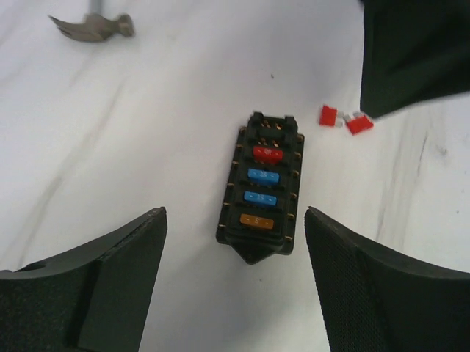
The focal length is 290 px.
Q1. What depth does the camera see the small red fuse at <330, 116> at? Roughly is fine. Tell me briefly.
A1. Depth: 238 mm.

Q2. How wide must the gripper open to fit around the small red fuse at <330, 116>? Roughly is fine. Tell me briefly.
A2. Around 19 mm, I'd say.

